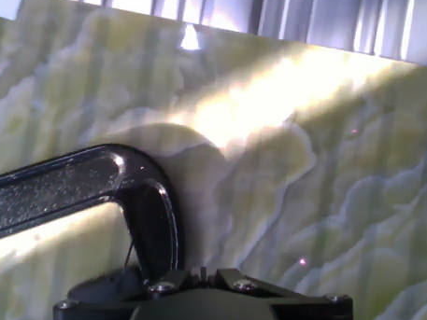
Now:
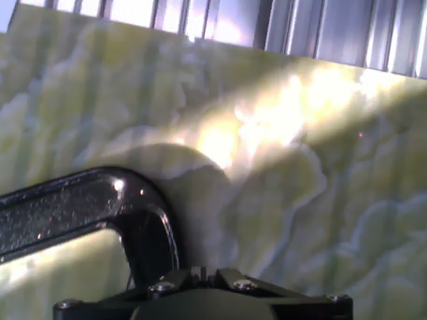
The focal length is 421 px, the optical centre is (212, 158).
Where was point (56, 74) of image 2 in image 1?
[62, 58]
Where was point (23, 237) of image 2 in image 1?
[30, 210]
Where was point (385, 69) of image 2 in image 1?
[372, 53]
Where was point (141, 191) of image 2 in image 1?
[142, 167]
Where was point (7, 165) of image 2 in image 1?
[15, 144]
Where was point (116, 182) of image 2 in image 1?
[117, 158]
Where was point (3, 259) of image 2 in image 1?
[11, 231]
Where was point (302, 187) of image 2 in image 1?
[293, 164]
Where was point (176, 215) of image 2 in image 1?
[174, 190]
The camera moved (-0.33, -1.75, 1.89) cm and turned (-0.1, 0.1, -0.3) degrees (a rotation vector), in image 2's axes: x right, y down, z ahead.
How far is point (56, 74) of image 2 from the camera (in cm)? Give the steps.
Match in image 1: (62, 58)
Lens distortion: small
With the camera's turn undone = (62, 58) rotated by (0.1, -0.1, 0.3) degrees = (62, 56)
Parallax in y = 56 - 74 = -18 px
Pixels from centre = 56 - 158 = -102 px
Depth = (focal length * move down - pixels from centre * move ahead) / parallax = (421 * (-1.75) - (-102) * 1.89) / (-18) = (-736.75 - (-192.78)) / (-18) = -543.97 / (-18) = 30.2 cm
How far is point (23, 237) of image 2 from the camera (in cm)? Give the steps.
Match in image 1: (30, 210)
Lens distortion: small
With the camera's turn undone = (30, 210) rotated by (0.1, -0.1, 0.3) degrees = (29, 208)
Parallax in y = 208 - 237 = -29 px
Pixels from centre = 208 - 158 = 50 px
Depth = (focal length * move down - pixels from centre * move ahead) / parallax = (421 * (-1.75) - 50 * 1.89) / (-29) = (-736.75 - 94.5) / (-29) = -831.25 / (-29) = 28.7 cm
